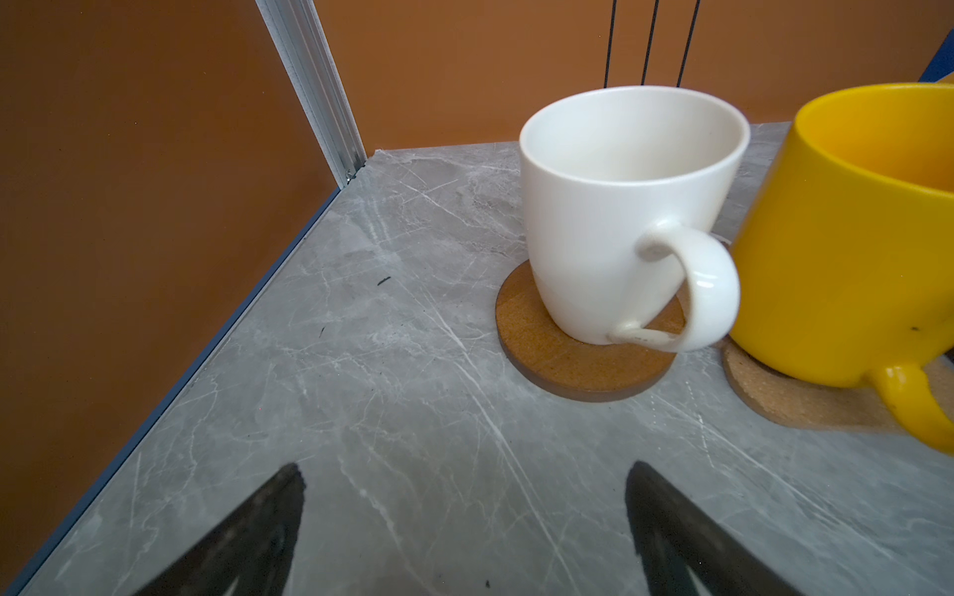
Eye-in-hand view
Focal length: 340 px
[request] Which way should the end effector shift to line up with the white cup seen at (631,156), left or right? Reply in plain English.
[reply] To bring the tool in line with the white cup seen at (631,156), nudge it right.
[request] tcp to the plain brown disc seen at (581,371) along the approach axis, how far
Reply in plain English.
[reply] To be level with the plain brown disc seen at (581,371), the gripper must still advance 0.082 m.
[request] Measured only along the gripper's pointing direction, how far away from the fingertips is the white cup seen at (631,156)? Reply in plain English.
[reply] Only counting the approach direction, the white cup seen at (631,156) is forward of the fingertip plane by 0.117 m.
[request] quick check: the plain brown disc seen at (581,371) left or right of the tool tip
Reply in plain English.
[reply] From the hand's current position, the plain brown disc seen at (581,371) is to the right.
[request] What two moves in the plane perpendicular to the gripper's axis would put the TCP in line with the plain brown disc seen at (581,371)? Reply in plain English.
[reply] To line the gripper up with the plain brown disc seen at (581,371) in its own frame, it should move 0.065 m right and 0.029 m down.
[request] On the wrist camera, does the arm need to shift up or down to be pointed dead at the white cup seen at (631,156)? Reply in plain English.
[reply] To face the white cup seen at (631,156) head-on, the arm should shift in its camera frame up.
